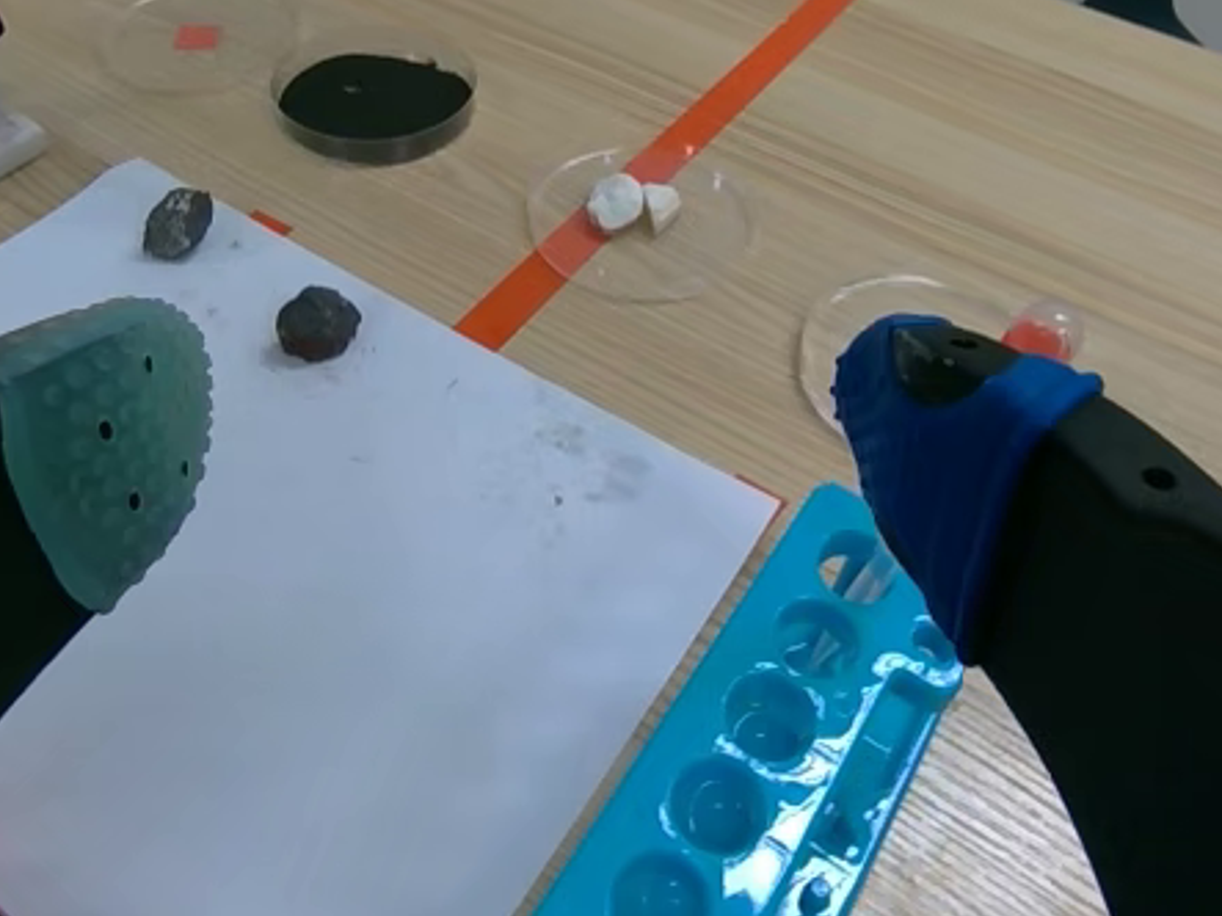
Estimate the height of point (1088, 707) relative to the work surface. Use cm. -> 20.5 cm
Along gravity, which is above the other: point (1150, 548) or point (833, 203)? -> point (1150, 548)
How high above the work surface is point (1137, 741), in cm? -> 20.9 cm
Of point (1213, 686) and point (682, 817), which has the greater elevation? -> point (1213, 686)
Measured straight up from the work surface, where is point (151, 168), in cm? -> 0.0 cm
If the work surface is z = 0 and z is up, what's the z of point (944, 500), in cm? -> 20.3 cm
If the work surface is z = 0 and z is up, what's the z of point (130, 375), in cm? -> 20.3 cm
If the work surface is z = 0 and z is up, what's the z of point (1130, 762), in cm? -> 20.7 cm
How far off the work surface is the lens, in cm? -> 29.0 cm
